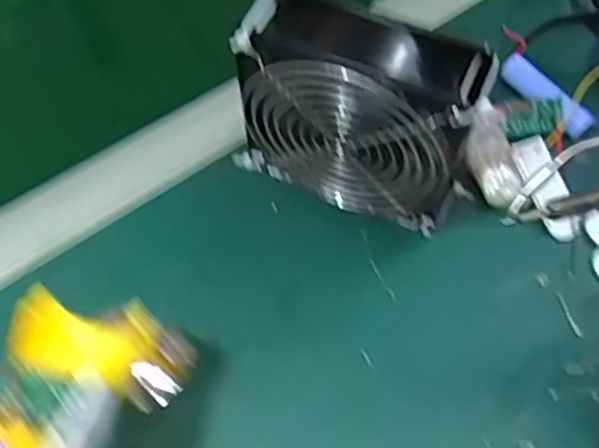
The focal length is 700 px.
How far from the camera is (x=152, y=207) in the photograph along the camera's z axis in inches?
16.65

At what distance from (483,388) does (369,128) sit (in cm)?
14.7

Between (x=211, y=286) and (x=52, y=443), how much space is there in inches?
5.83

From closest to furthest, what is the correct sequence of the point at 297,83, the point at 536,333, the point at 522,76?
the point at 297,83, the point at 536,333, the point at 522,76

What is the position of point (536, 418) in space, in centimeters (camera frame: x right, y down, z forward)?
(12.0, 9.8, 36.0)

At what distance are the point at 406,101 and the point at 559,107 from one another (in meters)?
0.151

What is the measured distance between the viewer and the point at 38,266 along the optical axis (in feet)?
1.341

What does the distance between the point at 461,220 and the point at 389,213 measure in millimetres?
42

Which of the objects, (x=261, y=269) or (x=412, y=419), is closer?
(x=412, y=419)

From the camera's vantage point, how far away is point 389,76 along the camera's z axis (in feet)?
1.043

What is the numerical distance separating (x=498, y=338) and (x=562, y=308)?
40 mm

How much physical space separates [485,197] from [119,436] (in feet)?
0.786

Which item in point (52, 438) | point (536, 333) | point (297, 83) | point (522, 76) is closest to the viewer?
point (52, 438)

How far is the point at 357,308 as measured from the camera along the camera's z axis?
389 mm

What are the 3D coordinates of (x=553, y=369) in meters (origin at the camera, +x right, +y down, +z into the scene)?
(0.133, 0.076, 0.372)

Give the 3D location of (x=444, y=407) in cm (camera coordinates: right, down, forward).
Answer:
(7.4, 9.3, 36.3)

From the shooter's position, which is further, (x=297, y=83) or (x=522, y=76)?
(x=522, y=76)

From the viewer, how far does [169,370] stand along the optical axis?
1.143ft

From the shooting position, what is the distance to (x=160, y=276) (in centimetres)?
40.6

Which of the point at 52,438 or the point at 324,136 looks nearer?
the point at 52,438

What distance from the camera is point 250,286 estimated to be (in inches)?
15.79

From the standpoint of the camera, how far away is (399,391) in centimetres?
36.7

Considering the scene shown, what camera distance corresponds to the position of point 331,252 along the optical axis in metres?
0.407
